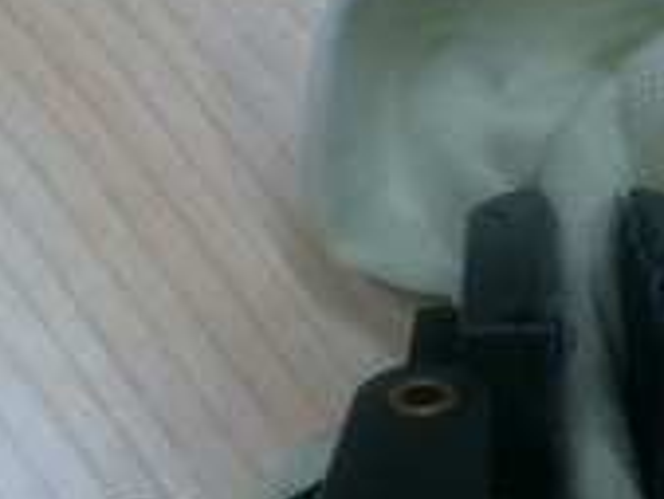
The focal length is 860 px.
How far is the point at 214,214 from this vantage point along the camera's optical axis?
0.387 ft

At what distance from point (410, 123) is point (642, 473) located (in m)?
0.047

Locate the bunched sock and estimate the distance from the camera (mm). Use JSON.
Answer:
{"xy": [532, 68], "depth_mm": 104}

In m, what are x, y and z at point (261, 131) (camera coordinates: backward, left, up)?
(-0.122, 0.009, 0.016)

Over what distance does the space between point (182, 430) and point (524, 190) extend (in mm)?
51

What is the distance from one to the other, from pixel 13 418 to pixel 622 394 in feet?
0.235

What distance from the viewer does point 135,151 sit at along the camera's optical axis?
0.121 metres

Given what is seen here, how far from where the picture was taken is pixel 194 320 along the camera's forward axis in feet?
0.372

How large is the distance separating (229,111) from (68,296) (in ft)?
0.105

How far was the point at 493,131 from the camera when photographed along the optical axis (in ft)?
0.333

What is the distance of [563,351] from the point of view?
0.080 m

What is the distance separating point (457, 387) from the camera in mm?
71

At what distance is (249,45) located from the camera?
0.126 meters

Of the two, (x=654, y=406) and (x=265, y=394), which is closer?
(x=654, y=406)

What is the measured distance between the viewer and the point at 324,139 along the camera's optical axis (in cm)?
9.4

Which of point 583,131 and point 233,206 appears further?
point 233,206

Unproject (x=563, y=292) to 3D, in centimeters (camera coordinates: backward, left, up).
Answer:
(-8.9, -2.5, -0.5)

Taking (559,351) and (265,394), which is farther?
(265,394)
